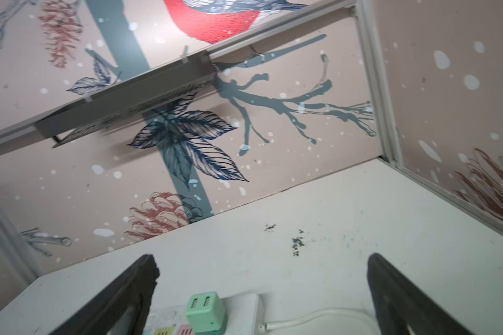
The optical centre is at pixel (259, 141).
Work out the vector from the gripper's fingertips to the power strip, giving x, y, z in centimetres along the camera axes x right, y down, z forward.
(-14.5, 20.8, 23.1)

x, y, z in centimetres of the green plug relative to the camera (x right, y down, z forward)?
(-6.8, 20.0, 26.5)

